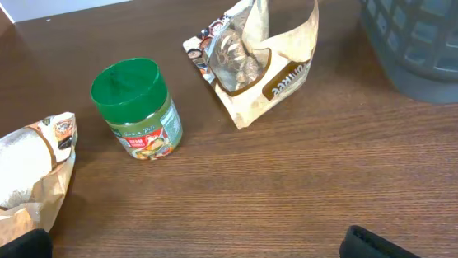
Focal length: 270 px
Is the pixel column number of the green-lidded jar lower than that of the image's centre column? Yes.
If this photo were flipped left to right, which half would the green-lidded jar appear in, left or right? Right.
